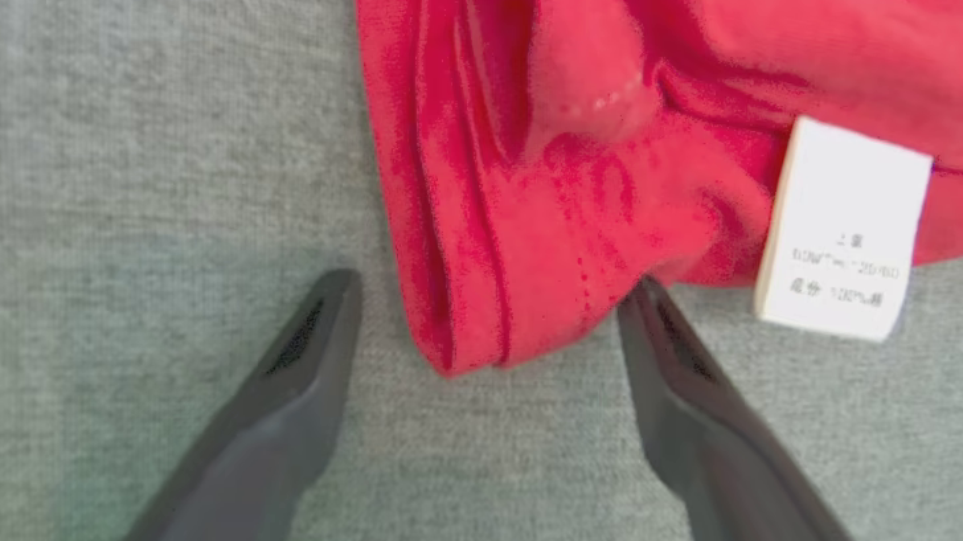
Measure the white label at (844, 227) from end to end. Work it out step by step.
Real span: about 3.2 cm
Opposite edges: (821, 331), (865, 136)
Span in pixels = sqrt((865 - 821)^2 + (331 - 136)^2) = 200 px
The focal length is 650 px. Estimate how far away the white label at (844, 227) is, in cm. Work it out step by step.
Distance = focal length * real span / span in pixels = 650 * 3.2 / 200 = 10.4 cm
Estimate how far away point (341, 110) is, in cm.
9.0
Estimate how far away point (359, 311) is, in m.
0.092
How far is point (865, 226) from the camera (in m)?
0.102
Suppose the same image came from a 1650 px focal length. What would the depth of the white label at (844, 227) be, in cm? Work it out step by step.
Distance = focal length * real span / span in pixels = 1650 * 3.2 / 200 = 26.4 cm
